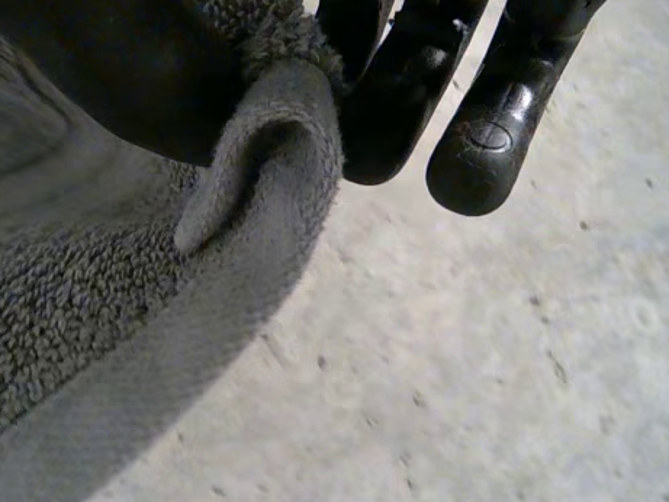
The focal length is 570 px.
The spot at pixel (601, 132) sits seventy-seven centimetres from the camera.
In this image, the spot at pixel (614, 274) is behind the spot at pixel (296, 354) by roughly fourteen centimetres.
The spot at pixel (605, 363) lies at a distance from the spot at pixel (296, 354) of about thirty-six centimetres.
From the viewpoint of this photo, the spot at pixel (605, 363) is sixty-seven centimetres away.
The spot at pixel (579, 328) is at a depth of sixty-seven centimetres.
The segment joining the spot at pixel (549, 438) and the spot at pixel (614, 274) has a length of twenty-two centimetres.
The distance from the camera to the spot at pixel (549, 438) is sixty-three centimetres.
